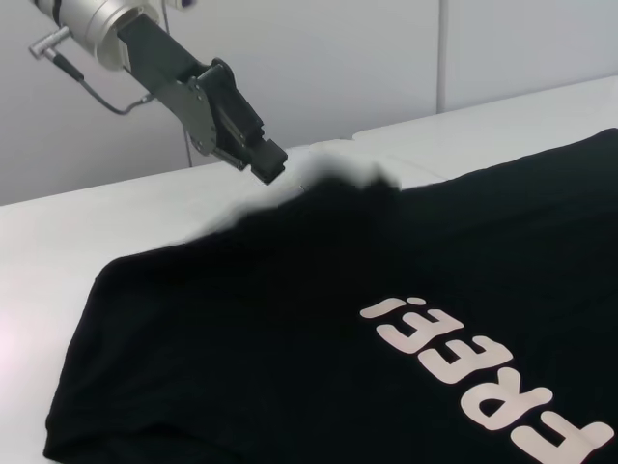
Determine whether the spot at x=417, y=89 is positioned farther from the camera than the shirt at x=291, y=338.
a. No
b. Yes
b.
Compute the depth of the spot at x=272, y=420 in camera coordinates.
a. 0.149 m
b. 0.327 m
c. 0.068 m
b.
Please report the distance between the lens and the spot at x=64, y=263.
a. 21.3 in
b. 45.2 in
a.
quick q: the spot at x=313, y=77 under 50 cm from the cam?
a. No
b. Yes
a.
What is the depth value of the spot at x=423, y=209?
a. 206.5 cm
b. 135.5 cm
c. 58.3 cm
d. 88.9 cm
c.
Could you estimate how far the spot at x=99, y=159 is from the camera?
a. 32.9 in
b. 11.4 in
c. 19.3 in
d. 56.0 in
a.
